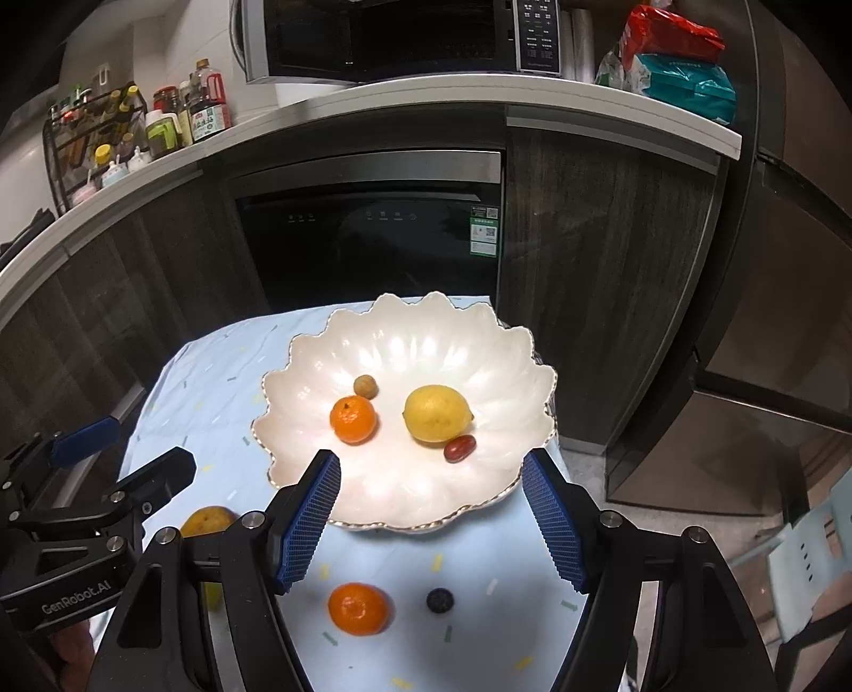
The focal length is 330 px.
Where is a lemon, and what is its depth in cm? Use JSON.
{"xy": [436, 414], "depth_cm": 28.2}
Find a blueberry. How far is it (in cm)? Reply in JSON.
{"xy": [439, 601], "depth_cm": 20.2}
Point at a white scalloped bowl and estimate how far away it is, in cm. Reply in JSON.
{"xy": [398, 484], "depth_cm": 28.4}
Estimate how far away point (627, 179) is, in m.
0.335
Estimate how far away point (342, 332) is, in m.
0.379
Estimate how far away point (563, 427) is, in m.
0.734
